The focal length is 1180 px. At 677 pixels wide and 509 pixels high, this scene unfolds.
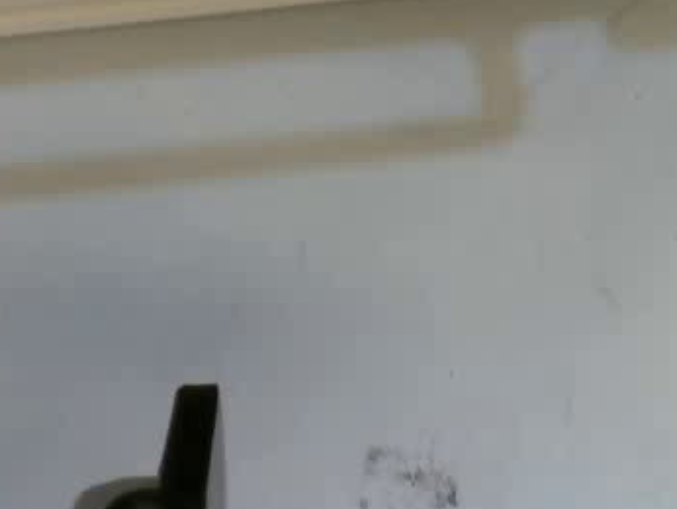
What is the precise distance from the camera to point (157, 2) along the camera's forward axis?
16.86 inches

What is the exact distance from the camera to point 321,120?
44.8cm

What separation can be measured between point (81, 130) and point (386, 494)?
0.179 meters

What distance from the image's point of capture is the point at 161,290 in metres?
0.422

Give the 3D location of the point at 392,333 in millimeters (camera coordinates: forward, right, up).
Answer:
(415, 19, -28)

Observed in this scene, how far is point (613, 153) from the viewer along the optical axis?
1.446 feet

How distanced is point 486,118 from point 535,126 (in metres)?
0.018

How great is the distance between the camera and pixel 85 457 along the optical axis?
40.0 centimetres

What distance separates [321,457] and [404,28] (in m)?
0.172

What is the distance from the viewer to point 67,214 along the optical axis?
1.425 ft

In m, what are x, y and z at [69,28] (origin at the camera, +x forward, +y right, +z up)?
(0.436, -0.101, 0.085)

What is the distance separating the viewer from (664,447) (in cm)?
39.9

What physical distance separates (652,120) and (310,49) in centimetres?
13.1

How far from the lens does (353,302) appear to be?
42.0 centimetres

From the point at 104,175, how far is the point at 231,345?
0.084 metres

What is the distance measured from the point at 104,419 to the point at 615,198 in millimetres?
197

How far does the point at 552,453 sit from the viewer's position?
0.399 metres

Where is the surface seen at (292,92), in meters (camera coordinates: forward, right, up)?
(0.453, -0.018, 0.062)
